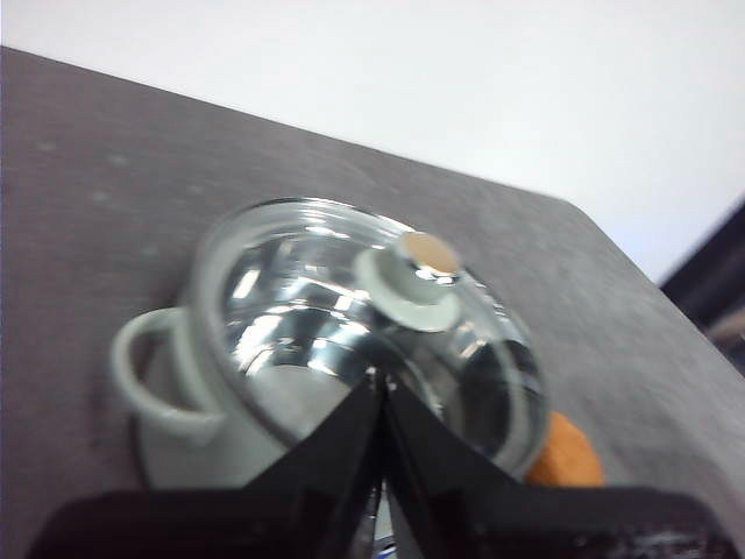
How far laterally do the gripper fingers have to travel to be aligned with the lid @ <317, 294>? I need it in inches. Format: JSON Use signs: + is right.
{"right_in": -1.9}

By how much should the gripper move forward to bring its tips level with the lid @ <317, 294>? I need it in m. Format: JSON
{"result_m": 0.259}

